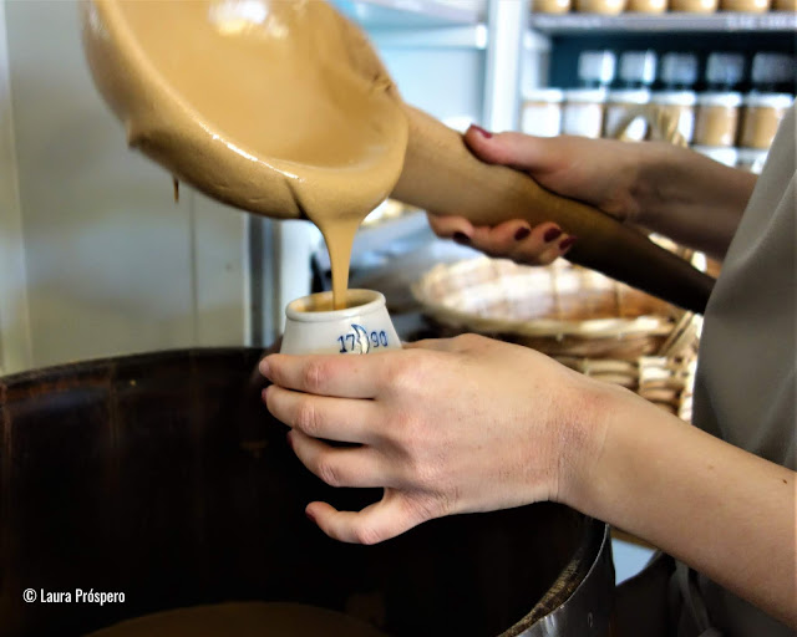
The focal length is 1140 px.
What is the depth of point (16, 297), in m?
0.861
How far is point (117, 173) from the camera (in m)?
0.860
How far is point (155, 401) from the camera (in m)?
0.765
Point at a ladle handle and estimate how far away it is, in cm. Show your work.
Position in the image: (528, 200)
Edges: (406, 153), (710, 292)
Apparent size = sqrt((710 - 406)^2 + (292 - 153)^2) = 334 px
Physical size: about 24.0 cm
Depth = focal length * physical size / apparent size = 1140 * 24.0 / 334 = 81.9 cm
